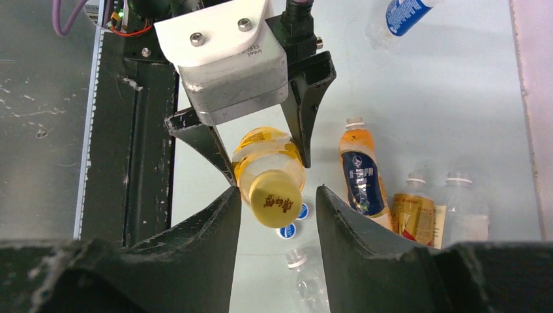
How far does the hand have to reach forward to get level with the yellow bottle at x=269, y=172?
1.7 cm

How much approach distance remains between the fingertips and the orange-yellow bottle at x=363, y=179?
[1] 8.3 cm
[2] 17.2 cm
[3] 5.8 cm
[4] 12.0 cm
2

Distance, please: fingertips to the yellow cap at x=275, y=195.
0.9 cm

hmm, the orange-yellow bottle at x=363, y=179... left of my hand or right?
[1] right
[2] left
1

